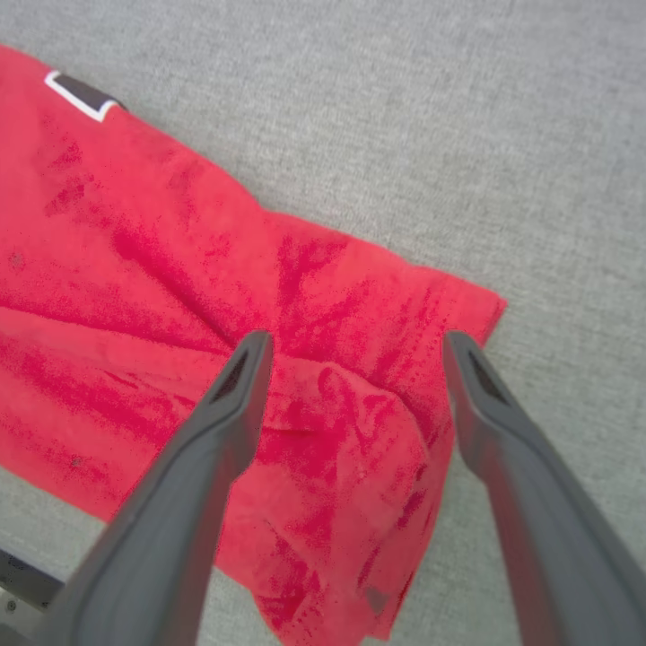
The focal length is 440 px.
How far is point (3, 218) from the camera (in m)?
0.15
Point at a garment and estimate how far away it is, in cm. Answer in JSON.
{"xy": [48, 270], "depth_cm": 15.2}
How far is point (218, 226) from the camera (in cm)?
14.3
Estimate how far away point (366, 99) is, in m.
0.16
